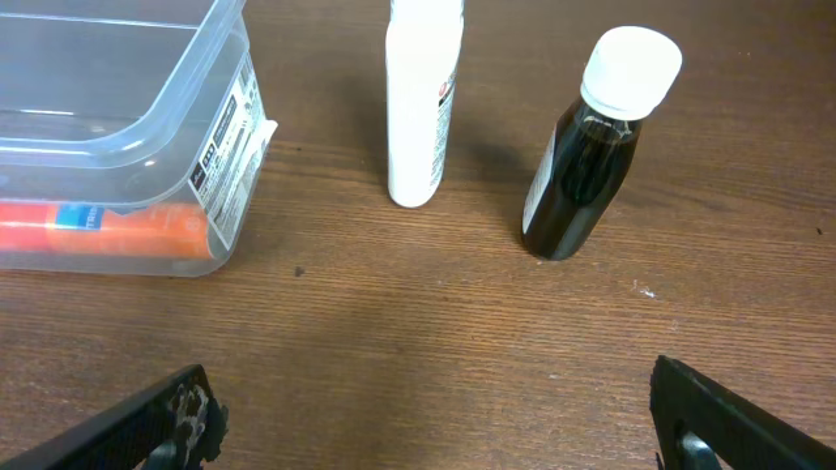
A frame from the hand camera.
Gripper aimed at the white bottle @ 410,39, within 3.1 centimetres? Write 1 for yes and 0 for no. 0
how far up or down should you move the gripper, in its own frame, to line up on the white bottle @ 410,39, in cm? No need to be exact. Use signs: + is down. -7
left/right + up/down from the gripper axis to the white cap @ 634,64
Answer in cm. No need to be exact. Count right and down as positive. (8, -6)
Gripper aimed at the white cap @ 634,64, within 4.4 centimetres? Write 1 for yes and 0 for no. 0
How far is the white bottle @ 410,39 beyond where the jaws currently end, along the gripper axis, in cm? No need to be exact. 11
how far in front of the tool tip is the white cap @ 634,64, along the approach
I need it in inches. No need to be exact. 4
